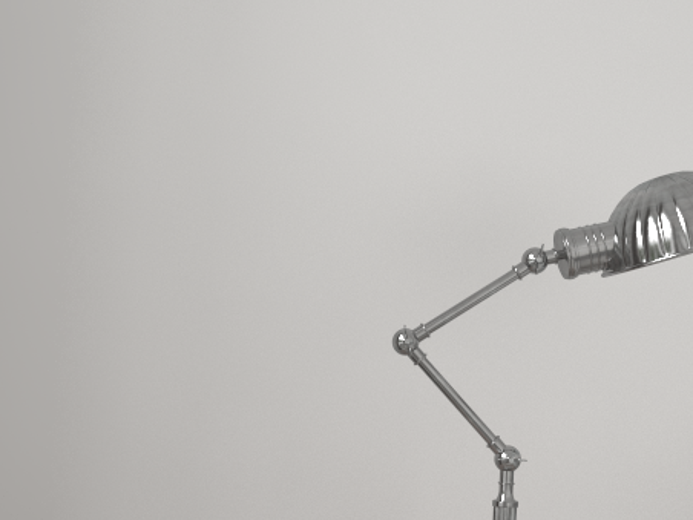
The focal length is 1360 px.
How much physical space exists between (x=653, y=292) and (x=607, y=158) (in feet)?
0.79

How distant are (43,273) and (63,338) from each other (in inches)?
4.1

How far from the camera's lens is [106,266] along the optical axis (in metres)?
2.15

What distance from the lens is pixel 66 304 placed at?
7.00 feet

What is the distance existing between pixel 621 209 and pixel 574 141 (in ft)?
1.78

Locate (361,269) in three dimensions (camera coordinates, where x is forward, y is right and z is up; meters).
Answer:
(2.21, 0.02, -0.01)

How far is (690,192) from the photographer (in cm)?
170

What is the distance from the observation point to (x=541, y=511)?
2.24 m

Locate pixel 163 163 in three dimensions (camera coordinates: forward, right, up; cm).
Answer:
(217, -29, 15)

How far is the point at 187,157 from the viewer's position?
2.18 m

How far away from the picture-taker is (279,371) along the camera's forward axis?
218 cm

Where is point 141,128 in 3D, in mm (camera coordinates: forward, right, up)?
(2170, -319, 207)

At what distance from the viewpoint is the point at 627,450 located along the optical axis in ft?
7.44

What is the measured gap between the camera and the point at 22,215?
213 centimetres

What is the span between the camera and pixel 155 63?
7.15ft

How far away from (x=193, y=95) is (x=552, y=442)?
81cm

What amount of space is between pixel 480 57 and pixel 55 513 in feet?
3.27

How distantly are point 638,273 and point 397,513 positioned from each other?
1.88 ft
